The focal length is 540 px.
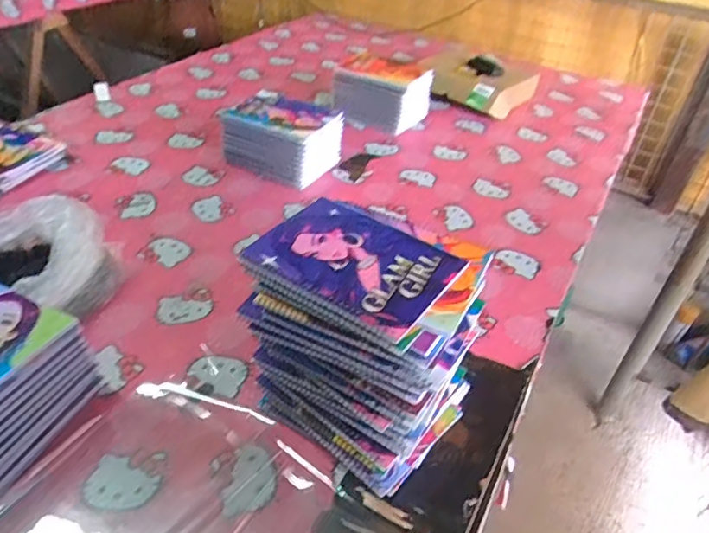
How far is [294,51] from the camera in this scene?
5.646ft

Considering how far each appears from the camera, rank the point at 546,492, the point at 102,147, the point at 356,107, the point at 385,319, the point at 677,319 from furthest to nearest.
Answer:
1. the point at 677,319
2. the point at 546,492
3. the point at 356,107
4. the point at 102,147
5. the point at 385,319

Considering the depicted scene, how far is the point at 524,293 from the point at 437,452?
0.359m

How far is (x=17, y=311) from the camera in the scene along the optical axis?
25.07 inches

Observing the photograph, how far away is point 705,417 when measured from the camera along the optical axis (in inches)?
66.65

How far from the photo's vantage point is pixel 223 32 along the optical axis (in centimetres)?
246.8

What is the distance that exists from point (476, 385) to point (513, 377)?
5.9 centimetres

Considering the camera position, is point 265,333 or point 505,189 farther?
point 505,189

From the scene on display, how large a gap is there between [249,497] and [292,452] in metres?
0.066

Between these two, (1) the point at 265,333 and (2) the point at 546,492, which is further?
(2) the point at 546,492

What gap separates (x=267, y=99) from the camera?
3.829ft

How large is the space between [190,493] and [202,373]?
17.2 cm

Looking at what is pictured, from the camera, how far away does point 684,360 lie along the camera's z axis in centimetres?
242.9

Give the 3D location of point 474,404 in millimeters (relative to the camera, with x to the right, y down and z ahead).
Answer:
(161, 185, 729)

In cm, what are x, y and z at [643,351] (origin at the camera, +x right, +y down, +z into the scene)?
(116.6, 34.3, 219.3)

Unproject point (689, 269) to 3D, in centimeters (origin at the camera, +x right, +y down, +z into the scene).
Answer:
(131.1, 1.2, 212.7)

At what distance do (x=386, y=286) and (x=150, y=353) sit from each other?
1.272 feet

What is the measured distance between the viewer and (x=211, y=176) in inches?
44.12

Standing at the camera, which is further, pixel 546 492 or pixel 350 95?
pixel 546 492

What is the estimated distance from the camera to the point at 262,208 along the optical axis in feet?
3.436

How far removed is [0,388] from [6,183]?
63.6 cm

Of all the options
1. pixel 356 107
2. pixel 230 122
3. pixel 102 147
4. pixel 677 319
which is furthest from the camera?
pixel 677 319

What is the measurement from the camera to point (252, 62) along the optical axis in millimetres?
1684
